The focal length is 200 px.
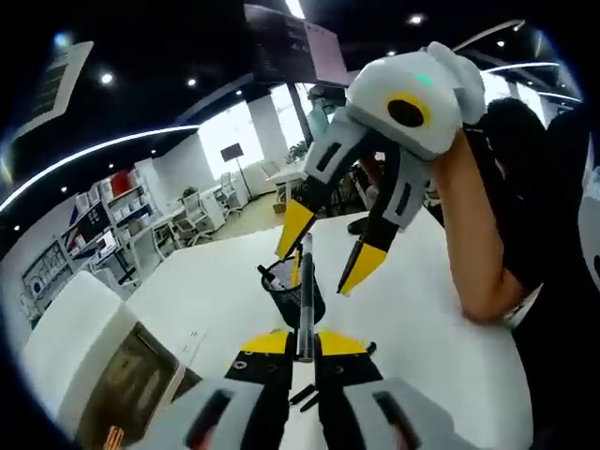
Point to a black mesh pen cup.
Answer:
(291, 289)

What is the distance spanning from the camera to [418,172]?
0.415 feet

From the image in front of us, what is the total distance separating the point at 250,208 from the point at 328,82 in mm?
3895

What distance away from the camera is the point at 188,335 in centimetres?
35.8

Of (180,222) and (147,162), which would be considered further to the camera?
(147,162)

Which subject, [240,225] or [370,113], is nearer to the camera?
[370,113]

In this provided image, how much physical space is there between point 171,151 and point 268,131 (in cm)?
304.1

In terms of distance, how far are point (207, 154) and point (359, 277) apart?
546.1 cm

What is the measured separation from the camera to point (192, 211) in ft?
10.436

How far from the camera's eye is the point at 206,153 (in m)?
4.401

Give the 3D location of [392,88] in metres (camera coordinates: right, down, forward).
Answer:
(0.047, -0.080, 0.075)

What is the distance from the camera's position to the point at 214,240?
327.6cm

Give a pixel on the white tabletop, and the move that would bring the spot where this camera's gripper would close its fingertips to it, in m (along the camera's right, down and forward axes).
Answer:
[233, 272], offset (-0.205, 0.050, 0.431)

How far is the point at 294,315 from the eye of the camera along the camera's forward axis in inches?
12.23

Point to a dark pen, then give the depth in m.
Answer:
(306,300), 0.143 m

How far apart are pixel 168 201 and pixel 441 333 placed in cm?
621.6

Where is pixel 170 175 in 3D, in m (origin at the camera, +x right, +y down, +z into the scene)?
(-3.976, -1.862, 4.676)

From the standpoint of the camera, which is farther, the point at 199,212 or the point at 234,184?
the point at 234,184

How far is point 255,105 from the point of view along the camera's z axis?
3.724 metres

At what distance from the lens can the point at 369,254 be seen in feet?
0.462
